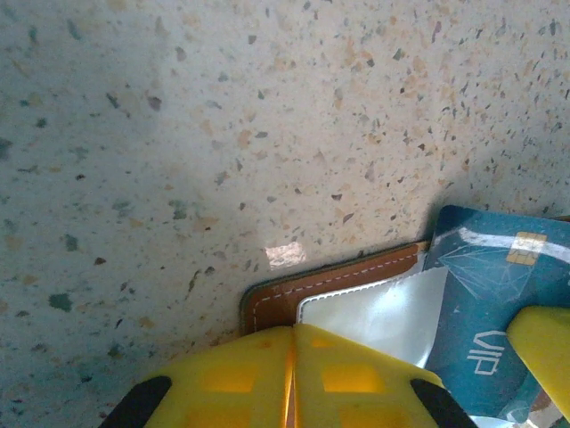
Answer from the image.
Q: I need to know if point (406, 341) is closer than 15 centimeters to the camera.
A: Yes.
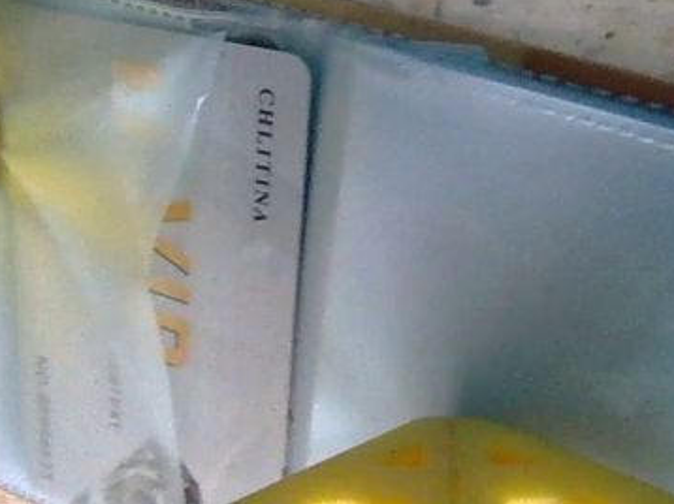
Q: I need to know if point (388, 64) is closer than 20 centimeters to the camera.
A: Yes.
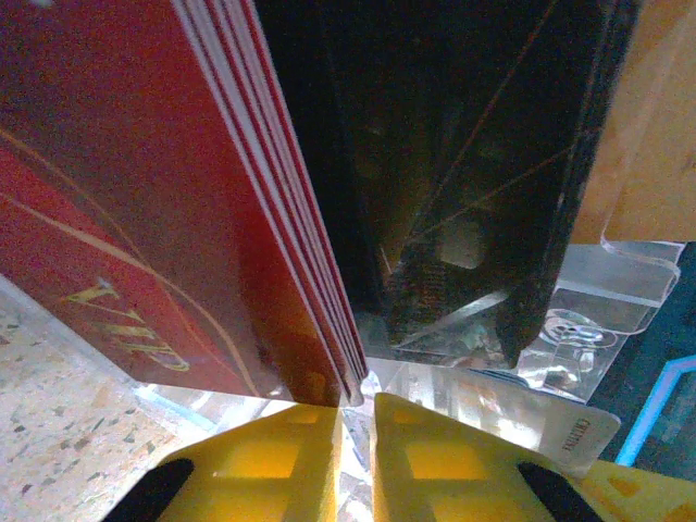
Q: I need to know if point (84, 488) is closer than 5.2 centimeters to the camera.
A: No.
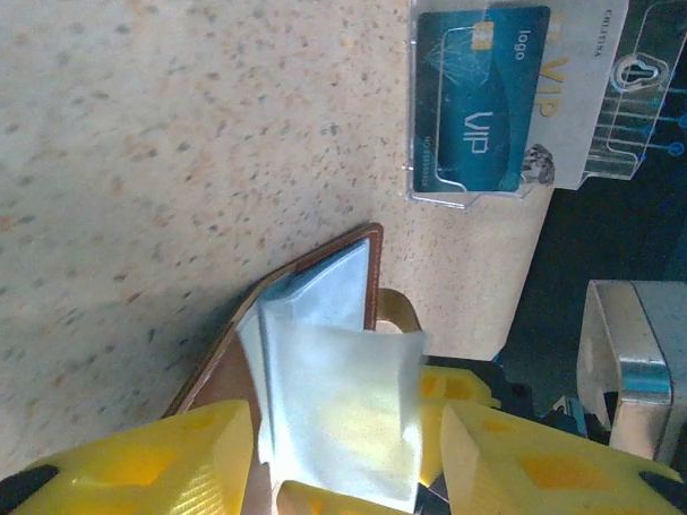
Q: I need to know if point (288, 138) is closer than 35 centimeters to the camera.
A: Yes.
